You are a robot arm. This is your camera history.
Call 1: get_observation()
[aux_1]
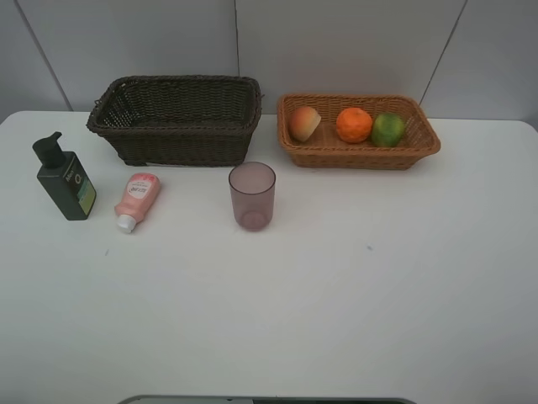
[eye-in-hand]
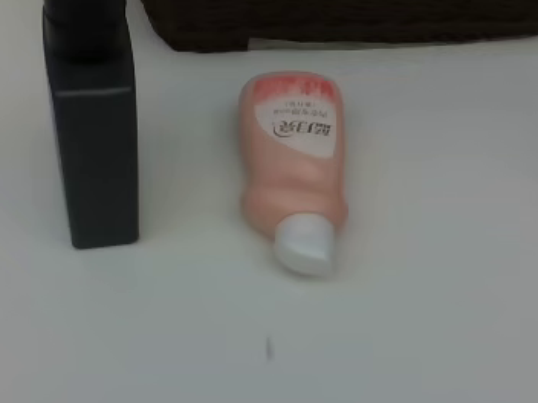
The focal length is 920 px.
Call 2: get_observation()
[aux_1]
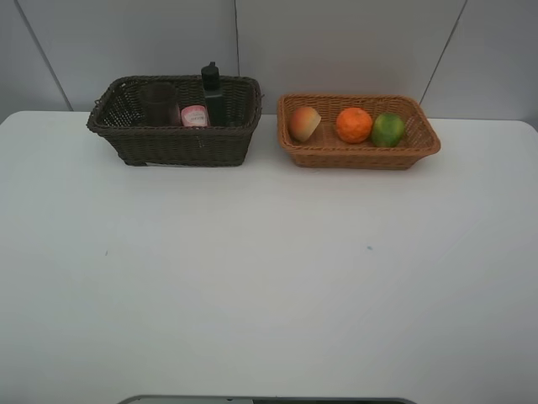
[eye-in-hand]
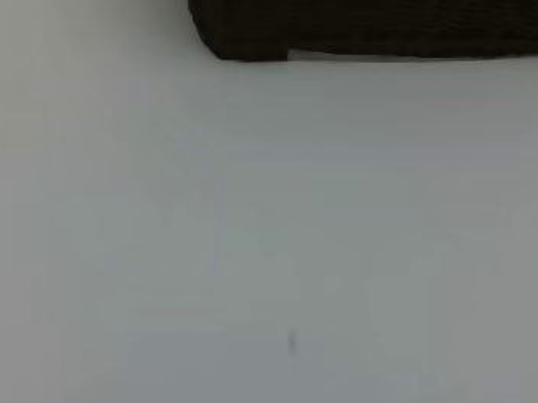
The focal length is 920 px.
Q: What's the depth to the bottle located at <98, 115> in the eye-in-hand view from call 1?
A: 37.7 cm
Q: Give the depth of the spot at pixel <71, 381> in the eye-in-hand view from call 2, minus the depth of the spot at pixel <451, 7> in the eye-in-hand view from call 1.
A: -9.7 cm
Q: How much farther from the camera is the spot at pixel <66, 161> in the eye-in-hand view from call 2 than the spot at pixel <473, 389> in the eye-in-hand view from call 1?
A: 10.1 cm
